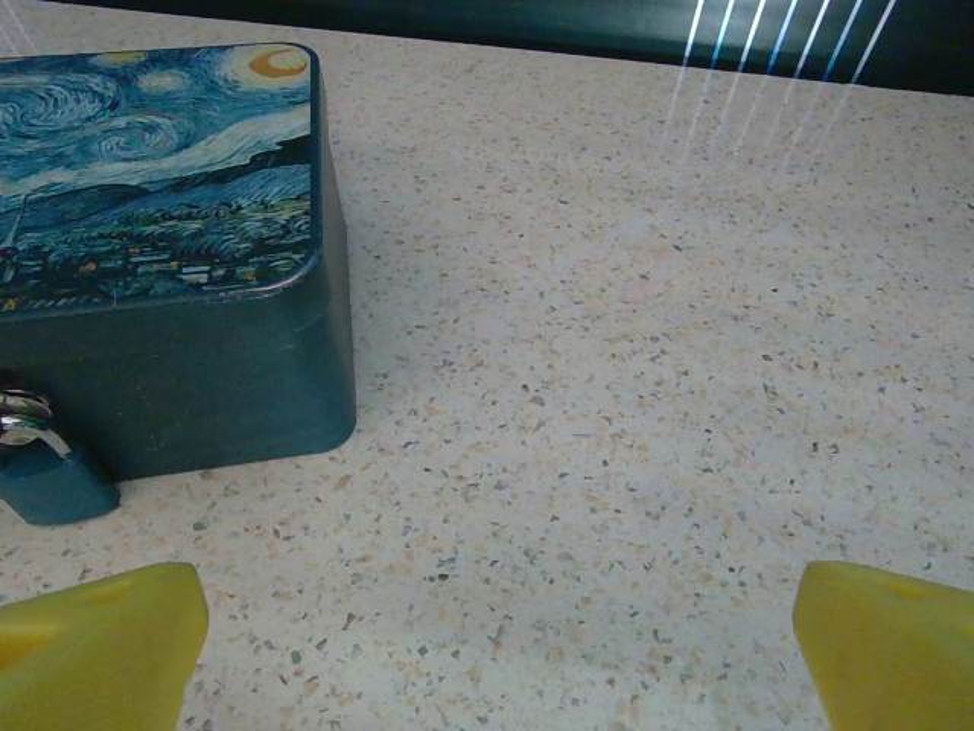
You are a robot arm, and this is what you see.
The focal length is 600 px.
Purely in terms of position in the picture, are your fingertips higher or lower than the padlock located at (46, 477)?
lower
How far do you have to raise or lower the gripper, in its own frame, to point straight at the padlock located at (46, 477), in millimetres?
down by 24mm
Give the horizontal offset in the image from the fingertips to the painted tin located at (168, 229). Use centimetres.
left by 8cm
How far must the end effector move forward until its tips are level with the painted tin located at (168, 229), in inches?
3in
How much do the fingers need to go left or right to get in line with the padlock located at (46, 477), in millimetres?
left by 122mm
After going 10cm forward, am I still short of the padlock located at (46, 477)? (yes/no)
no
